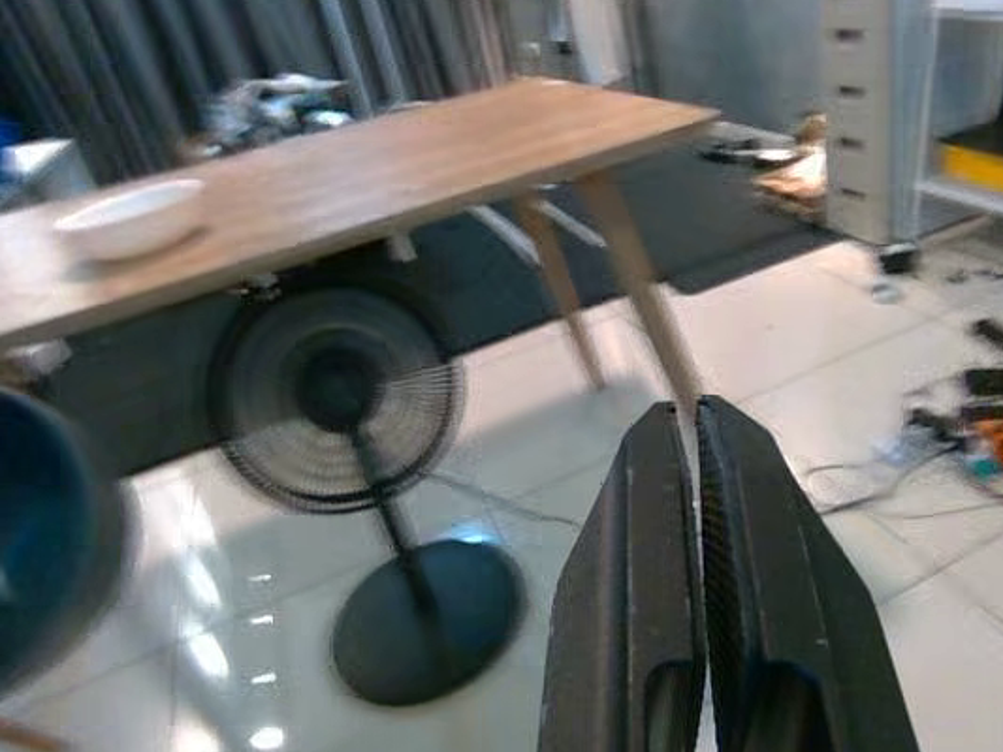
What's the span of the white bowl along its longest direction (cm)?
15.0 centimeters

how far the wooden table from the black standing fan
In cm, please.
28.0 centimeters

